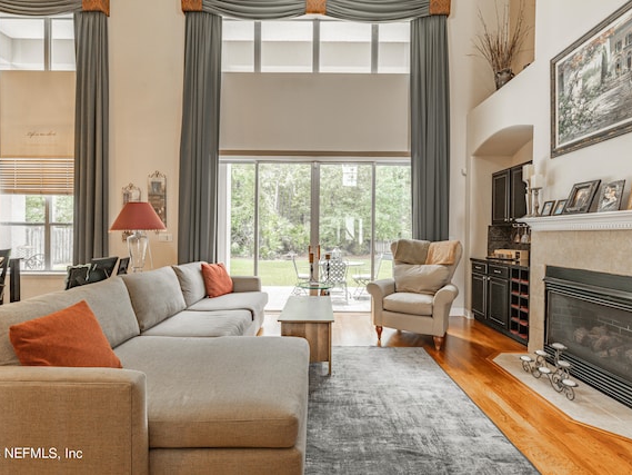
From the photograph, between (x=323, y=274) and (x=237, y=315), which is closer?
(x=237, y=315)

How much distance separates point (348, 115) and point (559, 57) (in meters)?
2.68

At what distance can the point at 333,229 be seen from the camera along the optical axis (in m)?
5.67

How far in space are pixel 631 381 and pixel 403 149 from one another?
12.4ft

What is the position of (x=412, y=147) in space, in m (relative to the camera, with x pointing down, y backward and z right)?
(-1.25, -5.35, 1.34)

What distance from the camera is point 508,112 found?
4.36m

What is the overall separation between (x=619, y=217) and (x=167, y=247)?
16.7 ft

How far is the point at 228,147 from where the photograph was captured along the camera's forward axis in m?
5.52

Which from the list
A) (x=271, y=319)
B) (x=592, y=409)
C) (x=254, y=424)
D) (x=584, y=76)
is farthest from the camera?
(x=271, y=319)

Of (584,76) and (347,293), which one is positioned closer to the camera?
(584,76)

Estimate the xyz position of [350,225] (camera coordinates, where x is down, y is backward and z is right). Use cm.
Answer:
(-18, -568, 50)

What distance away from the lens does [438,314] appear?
3.85m

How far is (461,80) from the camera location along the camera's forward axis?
17.9 feet

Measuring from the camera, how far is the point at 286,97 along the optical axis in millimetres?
5495

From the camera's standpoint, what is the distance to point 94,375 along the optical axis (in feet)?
4.52

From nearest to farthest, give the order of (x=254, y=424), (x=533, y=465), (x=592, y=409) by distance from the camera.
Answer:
(x=254, y=424)
(x=533, y=465)
(x=592, y=409)

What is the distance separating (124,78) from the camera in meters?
5.48

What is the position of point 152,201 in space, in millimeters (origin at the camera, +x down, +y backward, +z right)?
(-505, -5484, -2321)

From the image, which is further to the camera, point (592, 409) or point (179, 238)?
point (179, 238)

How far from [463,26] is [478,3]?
367 millimetres

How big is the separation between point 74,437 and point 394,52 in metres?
5.83

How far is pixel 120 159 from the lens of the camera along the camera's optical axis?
550 centimetres

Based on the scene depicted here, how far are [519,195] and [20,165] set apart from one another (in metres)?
6.68
